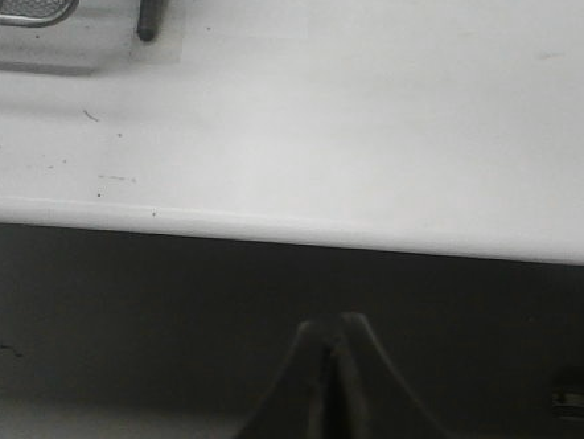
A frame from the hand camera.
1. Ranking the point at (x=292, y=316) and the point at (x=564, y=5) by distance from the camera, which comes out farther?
the point at (x=292, y=316)
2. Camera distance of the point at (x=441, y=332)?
100 cm
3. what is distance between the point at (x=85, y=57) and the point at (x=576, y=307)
87 cm
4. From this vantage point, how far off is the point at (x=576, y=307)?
101 cm
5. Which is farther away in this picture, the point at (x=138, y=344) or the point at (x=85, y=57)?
the point at (x=138, y=344)
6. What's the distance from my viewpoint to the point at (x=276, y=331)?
103 cm
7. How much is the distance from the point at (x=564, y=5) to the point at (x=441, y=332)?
68 cm
